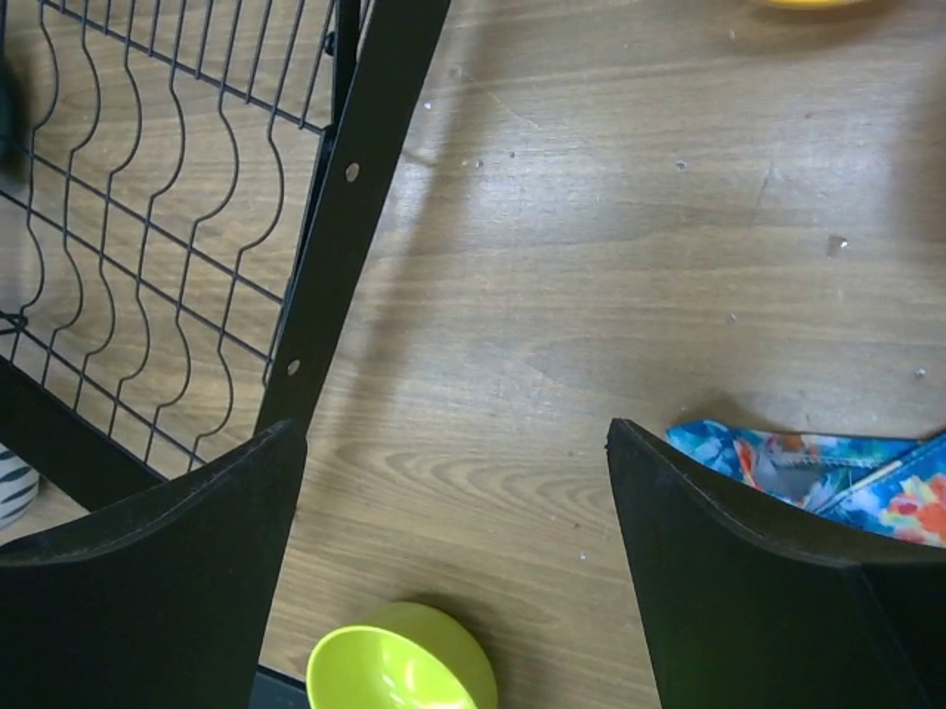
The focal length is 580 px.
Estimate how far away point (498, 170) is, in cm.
26.9
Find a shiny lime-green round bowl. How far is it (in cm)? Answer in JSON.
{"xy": [399, 675], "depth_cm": 35.9}
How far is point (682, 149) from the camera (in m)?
0.236
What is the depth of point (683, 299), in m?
0.249
